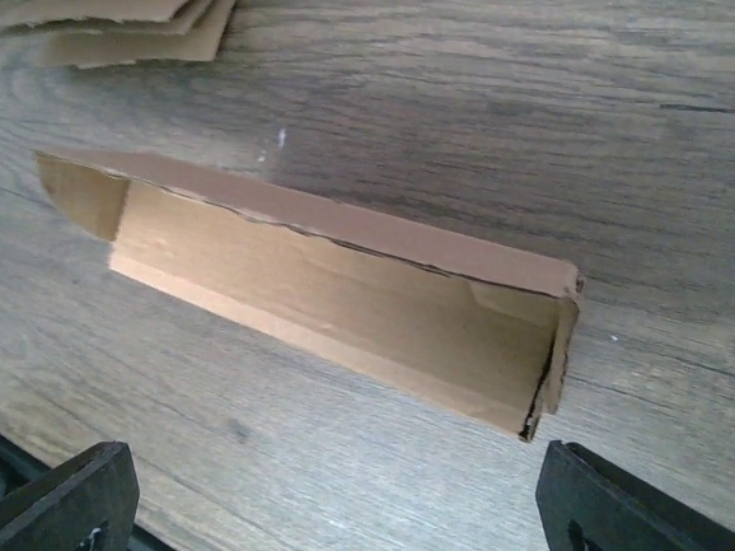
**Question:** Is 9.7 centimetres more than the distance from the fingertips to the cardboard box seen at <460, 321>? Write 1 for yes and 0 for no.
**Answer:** 1

